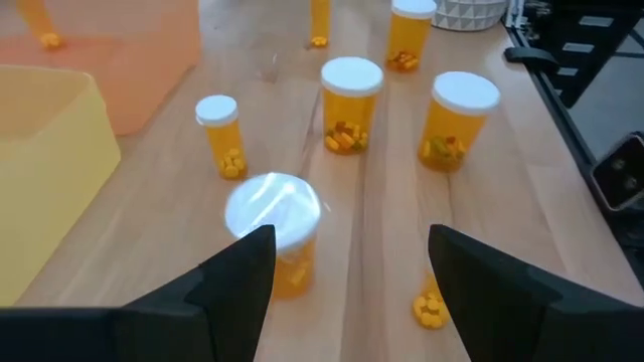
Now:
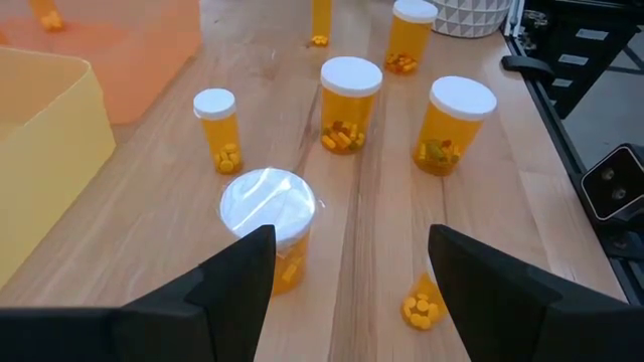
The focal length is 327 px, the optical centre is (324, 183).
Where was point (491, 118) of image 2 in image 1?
[495, 112]
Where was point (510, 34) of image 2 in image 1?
[512, 25]
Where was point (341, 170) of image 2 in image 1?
[346, 171]
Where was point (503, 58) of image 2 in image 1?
[506, 50]
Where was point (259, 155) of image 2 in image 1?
[263, 159]
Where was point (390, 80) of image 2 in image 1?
[392, 79]
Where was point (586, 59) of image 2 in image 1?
[591, 47]
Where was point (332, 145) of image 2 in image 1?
[336, 146]
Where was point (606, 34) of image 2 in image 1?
[611, 20]
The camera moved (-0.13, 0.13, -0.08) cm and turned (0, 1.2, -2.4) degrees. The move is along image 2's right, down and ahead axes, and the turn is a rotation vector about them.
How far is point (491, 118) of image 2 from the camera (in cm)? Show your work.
Same point in image 1: (495, 112)
Lens distortion: small
With the camera's turn undone = (495, 112) rotated by (0, -1.2, 2.4) degrees = (489, 120)
Shift in x = 489 − 491 = -2 px, too small to triangulate
Estimated depth ≈ 32.1 cm
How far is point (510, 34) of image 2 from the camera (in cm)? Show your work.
Same point in image 1: (512, 25)
Lens distortion: small
With the camera's turn undone = (512, 25) rotated by (0, -1.2, 2.4) degrees = (509, 35)
Shift in x = 509 − 510 = -1 px, too small to triangulate
Estimated depth ≈ 45.2 cm
